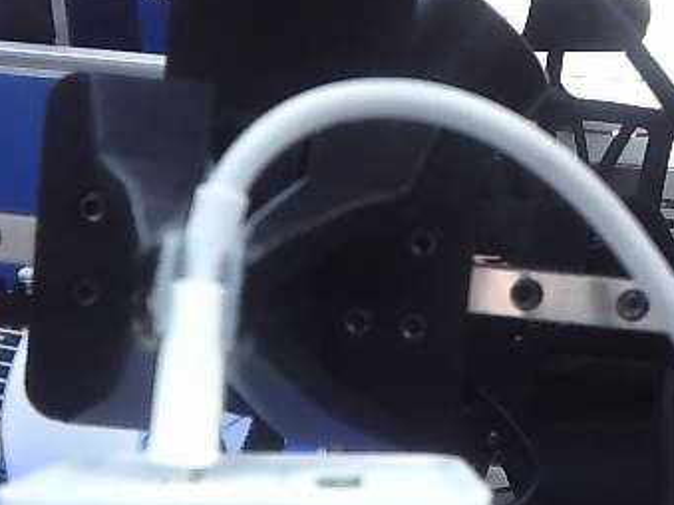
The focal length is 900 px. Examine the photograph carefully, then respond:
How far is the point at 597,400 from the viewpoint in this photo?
307 millimetres

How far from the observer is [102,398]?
0.534 feet

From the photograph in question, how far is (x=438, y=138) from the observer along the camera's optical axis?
0.161 meters

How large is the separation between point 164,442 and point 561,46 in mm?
1850

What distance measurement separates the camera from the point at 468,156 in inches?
6.21

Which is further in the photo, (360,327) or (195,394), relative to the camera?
(360,327)

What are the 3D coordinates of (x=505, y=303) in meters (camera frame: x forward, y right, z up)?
(0.175, 0.033, -0.010)

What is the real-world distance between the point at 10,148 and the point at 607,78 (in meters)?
1.539

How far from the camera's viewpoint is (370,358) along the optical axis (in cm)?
16.4

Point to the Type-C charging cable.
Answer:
(195, 336)

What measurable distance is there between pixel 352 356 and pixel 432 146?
1.60 inches

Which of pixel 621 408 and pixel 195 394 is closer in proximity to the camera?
pixel 195 394

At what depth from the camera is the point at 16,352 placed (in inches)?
21.22

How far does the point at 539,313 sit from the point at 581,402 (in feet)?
0.465

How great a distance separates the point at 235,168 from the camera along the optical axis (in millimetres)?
106

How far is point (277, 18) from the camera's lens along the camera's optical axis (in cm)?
17.8

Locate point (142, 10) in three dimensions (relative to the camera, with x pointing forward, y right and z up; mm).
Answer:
(1805, -380, 470)
